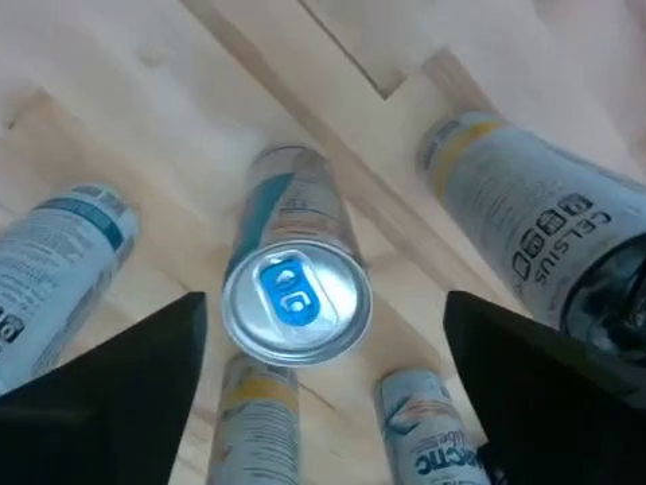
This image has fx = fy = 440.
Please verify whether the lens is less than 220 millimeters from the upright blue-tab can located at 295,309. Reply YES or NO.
YES.
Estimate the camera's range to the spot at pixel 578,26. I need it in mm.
About 243 millimeters.
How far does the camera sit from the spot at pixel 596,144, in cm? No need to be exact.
About 27 centimeters.
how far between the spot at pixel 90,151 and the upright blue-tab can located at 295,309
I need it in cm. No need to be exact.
About 18 centimeters.
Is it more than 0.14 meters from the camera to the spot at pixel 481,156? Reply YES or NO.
YES.
